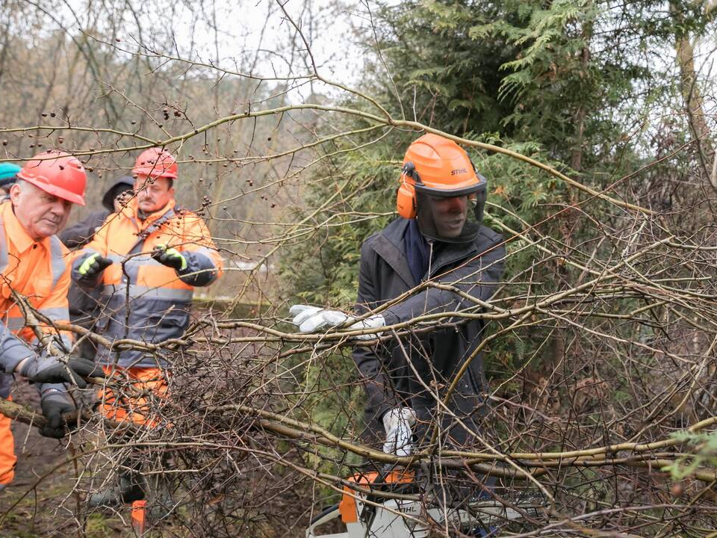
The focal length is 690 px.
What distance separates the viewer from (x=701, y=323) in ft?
14.4

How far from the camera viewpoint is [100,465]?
2.79 meters

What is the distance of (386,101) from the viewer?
571 cm

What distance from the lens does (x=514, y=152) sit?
4106mm

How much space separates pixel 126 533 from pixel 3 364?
197cm

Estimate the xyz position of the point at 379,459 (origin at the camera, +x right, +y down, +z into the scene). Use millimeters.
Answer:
(85, 766, 2757)

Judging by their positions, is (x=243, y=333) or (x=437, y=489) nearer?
(x=437, y=489)

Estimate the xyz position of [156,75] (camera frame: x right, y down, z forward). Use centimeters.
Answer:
(-286, -274, 969)

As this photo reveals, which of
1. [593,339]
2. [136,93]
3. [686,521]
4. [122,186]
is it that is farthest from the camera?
[136,93]

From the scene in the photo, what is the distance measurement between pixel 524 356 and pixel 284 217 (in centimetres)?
232

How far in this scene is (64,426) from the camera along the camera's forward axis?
3.40 metres

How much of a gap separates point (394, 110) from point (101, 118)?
9.46 meters

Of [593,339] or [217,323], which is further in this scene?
[593,339]

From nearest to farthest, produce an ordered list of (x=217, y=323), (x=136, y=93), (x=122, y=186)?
(x=217, y=323) < (x=122, y=186) < (x=136, y=93)

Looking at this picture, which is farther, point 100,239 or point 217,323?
point 100,239

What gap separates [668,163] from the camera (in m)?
4.90

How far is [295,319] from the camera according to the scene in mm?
3034

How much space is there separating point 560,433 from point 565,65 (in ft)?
9.96

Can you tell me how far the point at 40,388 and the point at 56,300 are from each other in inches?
21.7

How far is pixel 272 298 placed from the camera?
5878 mm

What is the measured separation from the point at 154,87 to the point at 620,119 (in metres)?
9.05

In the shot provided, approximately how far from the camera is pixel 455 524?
8.17 feet

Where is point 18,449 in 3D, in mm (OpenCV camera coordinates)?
(-3340, 1771, 6695)
